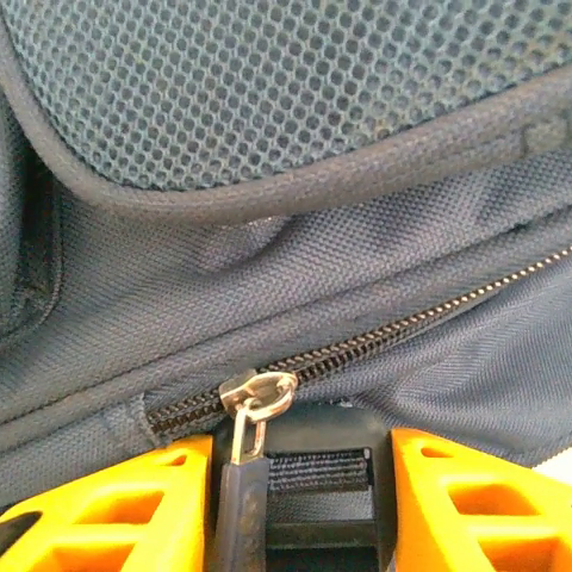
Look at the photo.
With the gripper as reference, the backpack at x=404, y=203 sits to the right.
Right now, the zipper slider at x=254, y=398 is 0.022 m from the gripper tips.
